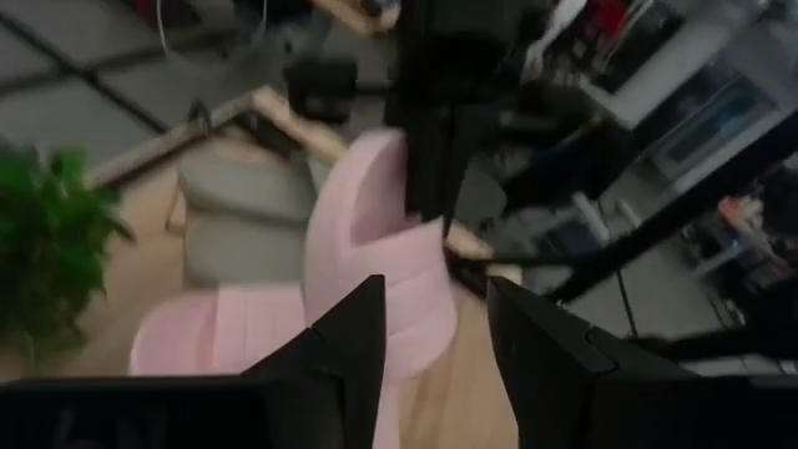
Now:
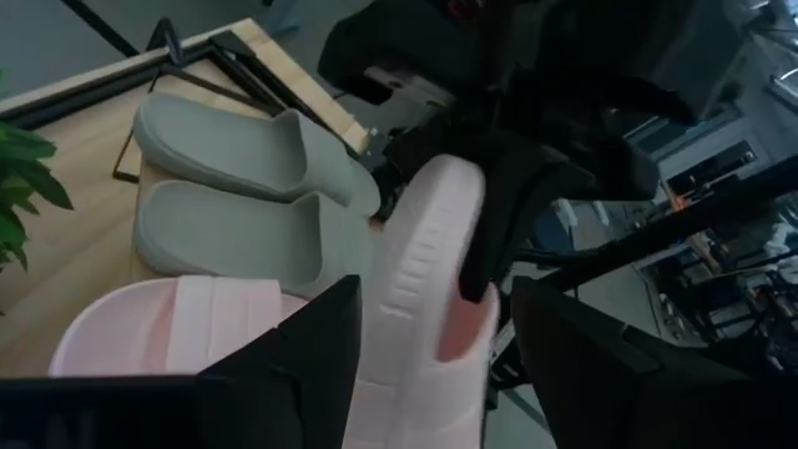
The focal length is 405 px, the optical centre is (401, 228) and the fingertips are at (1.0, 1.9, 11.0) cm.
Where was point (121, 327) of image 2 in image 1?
[179, 332]
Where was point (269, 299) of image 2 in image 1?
[292, 303]
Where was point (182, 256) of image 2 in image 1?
[222, 274]
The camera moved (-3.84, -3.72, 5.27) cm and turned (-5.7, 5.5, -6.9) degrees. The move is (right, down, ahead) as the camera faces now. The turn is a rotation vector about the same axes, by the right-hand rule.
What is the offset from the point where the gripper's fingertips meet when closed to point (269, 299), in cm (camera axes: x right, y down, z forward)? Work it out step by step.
Same point in image 1: (292, 303)
Lens distortion: small
Corrected for the turn = (292, 303) rotated by (5.7, -5.5, 6.9) degrees = (245, 248)
Disparity in y = 248 - 299 = -51 px
Pixels from centre = 248 - 228 = 20 px
Depth = (focal length * move down - pixels from centre * move ahead) / disparity = (405 * (-3.72) - 20 * 5.27) / (-51) = (-1506.6 - 105.4) / (-51) = -1612 / (-51) = 31.6 cm
Right of the camera = (x - centre x) * depth / focal length = (269 - 401) * 31.6 / 405 = -10.3 cm
Down from the camera = (y - centre y) * depth / focal length = (299 - 228) * 31.6 / 405 = 5.5 cm
From the fingertips = (right, down, depth) - fingertips = (-10.3, 5.5, 31.6) - (1.0, 1.9, 11.0) = (-11.3, 3.6, 20.6) cm
Between the fingers? no
